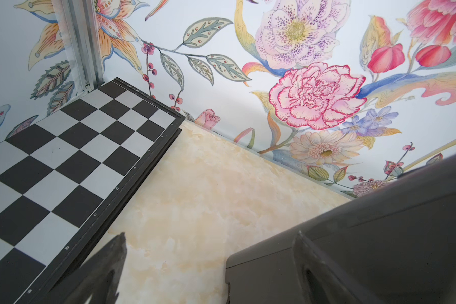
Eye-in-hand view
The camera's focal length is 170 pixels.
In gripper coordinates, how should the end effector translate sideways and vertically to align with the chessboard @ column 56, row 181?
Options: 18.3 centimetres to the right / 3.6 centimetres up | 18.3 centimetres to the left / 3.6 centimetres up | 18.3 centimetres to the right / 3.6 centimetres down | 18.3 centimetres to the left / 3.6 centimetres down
18.3 centimetres to the left / 3.6 centimetres down
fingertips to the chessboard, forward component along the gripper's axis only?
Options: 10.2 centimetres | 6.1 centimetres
10.2 centimetres
